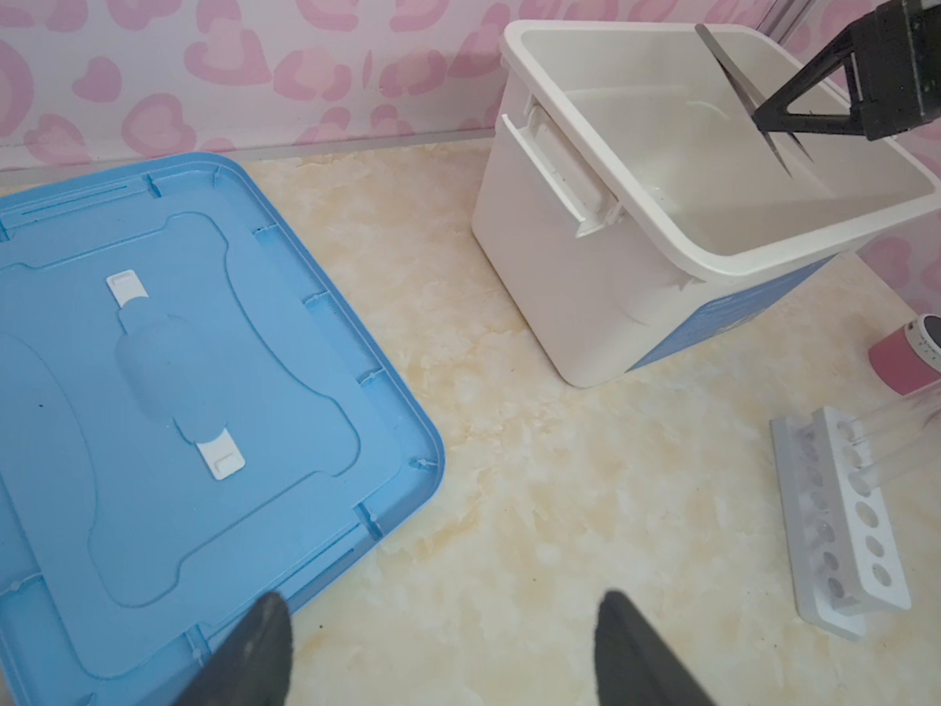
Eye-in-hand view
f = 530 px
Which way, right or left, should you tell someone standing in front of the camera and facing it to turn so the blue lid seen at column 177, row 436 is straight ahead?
right
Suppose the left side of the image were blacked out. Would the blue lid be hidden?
yes
